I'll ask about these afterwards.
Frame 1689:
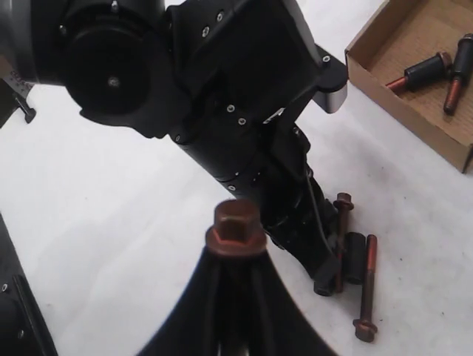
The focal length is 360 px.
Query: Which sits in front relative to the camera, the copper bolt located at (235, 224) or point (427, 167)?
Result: The copper bolt located at (235, 224).
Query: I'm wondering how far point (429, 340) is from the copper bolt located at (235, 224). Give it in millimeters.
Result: Around 253mm.
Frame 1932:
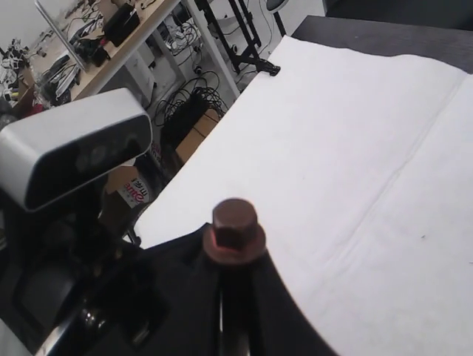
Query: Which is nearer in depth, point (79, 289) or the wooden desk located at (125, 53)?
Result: Point (79, 289).
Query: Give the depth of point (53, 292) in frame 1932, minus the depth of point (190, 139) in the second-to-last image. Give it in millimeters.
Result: -73mm.
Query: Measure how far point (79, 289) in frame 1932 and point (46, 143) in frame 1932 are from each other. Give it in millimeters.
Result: Around 58mm.
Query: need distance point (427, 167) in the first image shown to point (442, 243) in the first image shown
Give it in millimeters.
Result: Around 68mm.
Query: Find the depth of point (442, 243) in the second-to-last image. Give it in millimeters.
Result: Around 304mm.
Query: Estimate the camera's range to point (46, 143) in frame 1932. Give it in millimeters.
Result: Around 146mm.
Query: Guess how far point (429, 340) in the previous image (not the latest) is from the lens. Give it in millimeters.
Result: Around 280mm.
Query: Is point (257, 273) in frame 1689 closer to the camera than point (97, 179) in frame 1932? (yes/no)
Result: Yes.
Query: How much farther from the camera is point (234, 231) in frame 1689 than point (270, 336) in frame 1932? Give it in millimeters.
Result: 26mm.
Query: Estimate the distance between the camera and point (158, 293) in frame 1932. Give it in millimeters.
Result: Around 166mm.
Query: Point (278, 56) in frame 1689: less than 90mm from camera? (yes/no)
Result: No.
